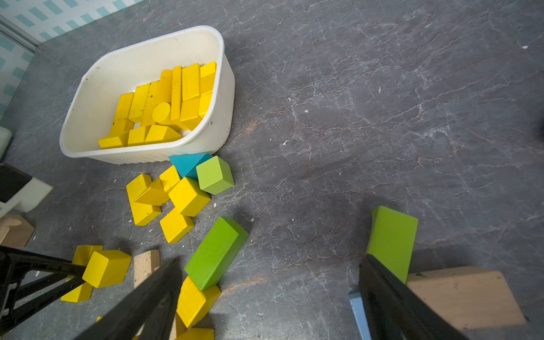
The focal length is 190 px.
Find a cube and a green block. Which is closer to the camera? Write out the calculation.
Cube: pixel (216, 181), depth ≈ 21.4 cm
Green block: pixel (391, 241), depth ≈ 15.2 cm
Comparison: 15.2 < 21.4
Answer: green block
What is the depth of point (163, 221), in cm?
23.5
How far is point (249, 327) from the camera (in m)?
0.19
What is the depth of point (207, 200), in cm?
23.7
